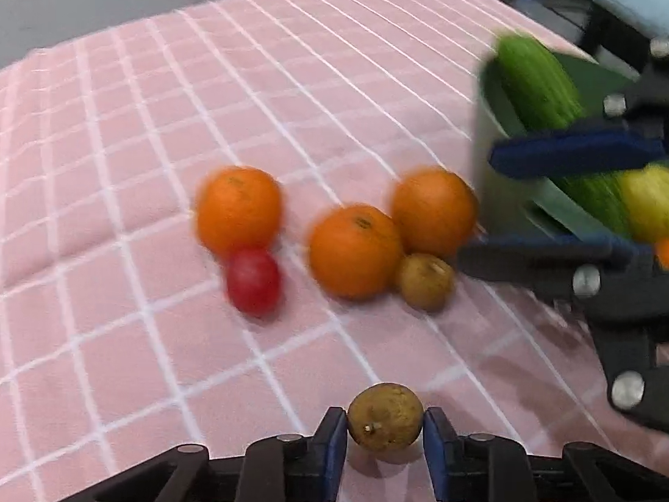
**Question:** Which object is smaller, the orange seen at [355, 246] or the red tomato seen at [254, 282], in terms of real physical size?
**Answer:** The red tomato

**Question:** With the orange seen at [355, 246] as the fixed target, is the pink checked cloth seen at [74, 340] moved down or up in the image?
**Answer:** Up

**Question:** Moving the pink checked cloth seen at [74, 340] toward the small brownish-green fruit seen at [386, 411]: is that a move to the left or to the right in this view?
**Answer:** Right

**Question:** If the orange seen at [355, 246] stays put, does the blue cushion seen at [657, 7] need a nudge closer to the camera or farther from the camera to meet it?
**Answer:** Closer

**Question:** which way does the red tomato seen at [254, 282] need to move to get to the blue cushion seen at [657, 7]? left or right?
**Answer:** Right

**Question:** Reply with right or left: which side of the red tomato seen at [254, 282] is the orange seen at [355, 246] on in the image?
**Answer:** Right

